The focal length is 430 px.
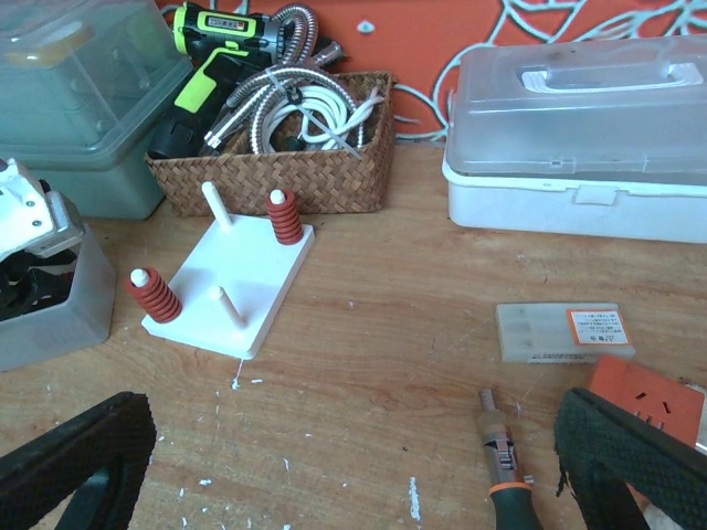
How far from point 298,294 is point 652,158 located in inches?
13.04

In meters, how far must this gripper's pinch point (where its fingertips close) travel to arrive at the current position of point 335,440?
0.26

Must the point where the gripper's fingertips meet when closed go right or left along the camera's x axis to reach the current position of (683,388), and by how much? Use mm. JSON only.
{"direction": "right", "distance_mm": 206}

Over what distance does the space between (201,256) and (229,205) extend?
7.1cm

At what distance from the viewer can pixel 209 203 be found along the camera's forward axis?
49.6 cm

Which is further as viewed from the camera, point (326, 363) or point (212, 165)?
point (212, 165)

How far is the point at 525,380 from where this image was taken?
1.116ft

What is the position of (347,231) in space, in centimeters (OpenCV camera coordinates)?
(-0.3, -3.5, 47.6)

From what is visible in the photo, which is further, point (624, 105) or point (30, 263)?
point (30, 263)

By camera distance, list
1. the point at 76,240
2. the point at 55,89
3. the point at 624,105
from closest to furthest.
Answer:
the point at 624,105 < the point at 76,240 < the point at 55,89

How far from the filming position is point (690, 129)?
0.33 metres

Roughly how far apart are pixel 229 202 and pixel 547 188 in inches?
13.08

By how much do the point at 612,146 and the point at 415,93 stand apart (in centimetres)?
27.4

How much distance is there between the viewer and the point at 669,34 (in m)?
0.44

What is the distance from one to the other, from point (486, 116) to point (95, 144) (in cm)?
38.7

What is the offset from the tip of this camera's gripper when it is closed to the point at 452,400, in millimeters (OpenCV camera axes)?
(80, 75, 242)

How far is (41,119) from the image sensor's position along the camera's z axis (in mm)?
435

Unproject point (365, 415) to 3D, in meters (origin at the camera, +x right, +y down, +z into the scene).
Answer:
(0.012, 0.121, 0.339)

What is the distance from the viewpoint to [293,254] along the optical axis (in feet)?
1.45

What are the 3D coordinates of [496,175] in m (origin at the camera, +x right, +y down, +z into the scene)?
(0.134, -0.080, 0.390)

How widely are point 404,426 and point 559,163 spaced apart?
25.5 centimetres

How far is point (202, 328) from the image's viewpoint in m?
0.40

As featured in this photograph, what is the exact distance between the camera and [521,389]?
33.6cm

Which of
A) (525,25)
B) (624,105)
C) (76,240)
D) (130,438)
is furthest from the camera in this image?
(525,25)

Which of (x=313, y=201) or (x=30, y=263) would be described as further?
(x=313, y=201)

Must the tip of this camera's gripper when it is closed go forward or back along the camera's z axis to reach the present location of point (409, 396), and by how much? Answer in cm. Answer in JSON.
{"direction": "forward", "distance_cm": 24.8}

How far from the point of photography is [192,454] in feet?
1.10
